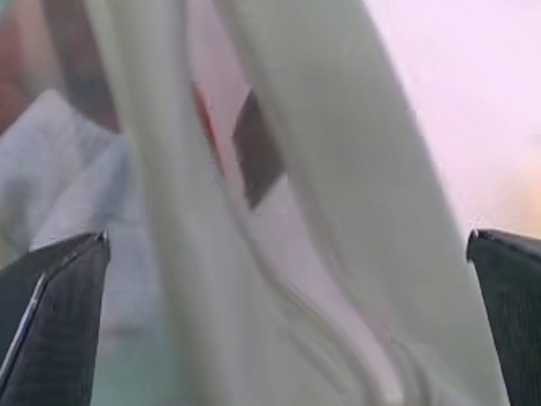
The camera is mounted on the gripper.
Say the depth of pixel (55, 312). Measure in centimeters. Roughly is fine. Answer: Pixel (55, 312) sits about 7 centimeters away.
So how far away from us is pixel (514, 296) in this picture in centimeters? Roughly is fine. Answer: 9 centimeters, roughly.
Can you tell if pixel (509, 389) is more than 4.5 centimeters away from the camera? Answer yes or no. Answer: Yes
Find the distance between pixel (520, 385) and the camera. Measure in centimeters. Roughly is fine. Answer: The camera is 9 centimeters from pixel (520, 385).
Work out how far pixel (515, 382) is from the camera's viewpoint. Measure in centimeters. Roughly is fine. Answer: 9 centimeters, roughly.
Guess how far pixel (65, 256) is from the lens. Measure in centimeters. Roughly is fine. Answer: I'd estimate 8 centimeters.
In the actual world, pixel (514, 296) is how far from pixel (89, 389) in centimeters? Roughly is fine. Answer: About 6 centimeters apart.
